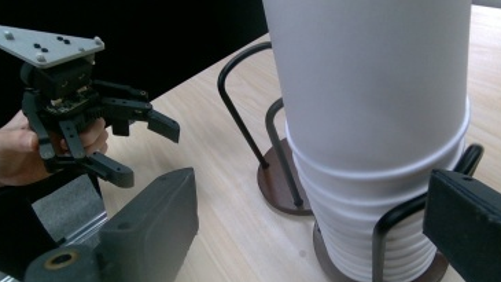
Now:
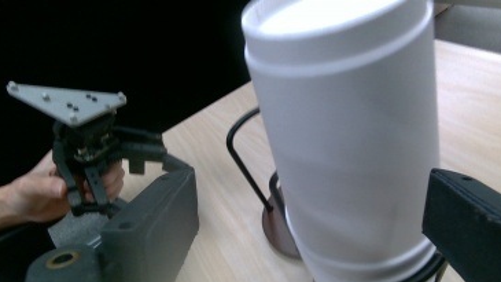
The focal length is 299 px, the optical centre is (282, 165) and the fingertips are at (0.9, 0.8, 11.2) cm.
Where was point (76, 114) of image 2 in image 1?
[44, 55]
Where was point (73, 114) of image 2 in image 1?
[40, 54]
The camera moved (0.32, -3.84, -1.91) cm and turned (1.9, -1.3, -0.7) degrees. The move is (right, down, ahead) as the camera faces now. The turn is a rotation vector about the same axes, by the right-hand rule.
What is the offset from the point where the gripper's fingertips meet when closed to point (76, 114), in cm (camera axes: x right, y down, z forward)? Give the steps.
In image 1: (44, 55)
Lens distortion: small
Without the rotation = (44, 55) rotated by (-1.9, 1.3, 0.7) degrees = (59, 65)
Disparity in y = 65 − 114 = -49 px
Pixels from centre = 65 − 165 = -100 px
Depth = (focal length × move down − pixels from centre × move ahead) / disparity = (299 × (-3.84) − (-100) × (-1.91)) / (-49) = (-1148.16 − 191) / (-49) = -1339.16 / (-49) = 27.3 cm
Right of the camera ≈ -19.1 cm
Down from the camera ≈ -4.7 cm
Offset = (right, down, depth) − fingertips = (-19.1, -4.7, 27.3) − (0.9, 0.8, 11.2) = (-20.0, -5.5, 16.1) cm
Would closing now pinch that exact spot? no
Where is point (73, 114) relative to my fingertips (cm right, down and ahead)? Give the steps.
In image 1: (40, 54)
Lens distortion: small
Without the rotation = (40, 54) rotated by (-1.9, 1.3, 0.7) degrees = (55, 64)
Disparity in y = 64 − 114 = -50 px
Pixels from centre = 64 − 165 = -101 px
Depth = (focal length × move down − pixels from centre × move ahead) / disparity = (299 × (-3.84) − (-101) × (-1.91)) / (-50) = (-1148.16 − 192.91) / (-50) = -1341.07 / (-50) = 26.8 cm
Right of the camera ≈ -19.0 cm
Down from the camera ≈ -4.6 cm
Offset = (right, down, depth) − fingertips = (-19.0, -4.6, 26.8) − (0.9, 0.8, 11.2) = (-19.9, -5.4, 15.6) cm
Would closing now pinch that exact spot? no
